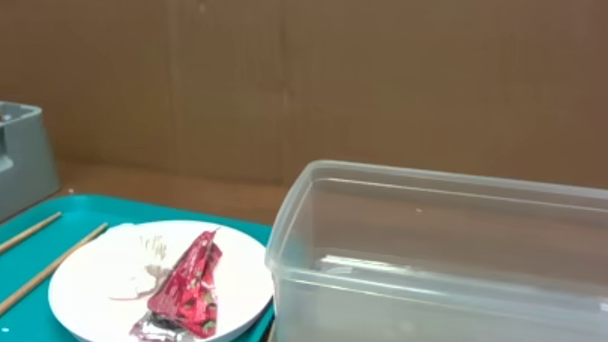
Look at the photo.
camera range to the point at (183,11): 23 inches
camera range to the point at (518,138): 23 inches
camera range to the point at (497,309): 10 inches
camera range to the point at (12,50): 26 inches
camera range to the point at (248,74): 24 inches
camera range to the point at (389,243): 18 inches
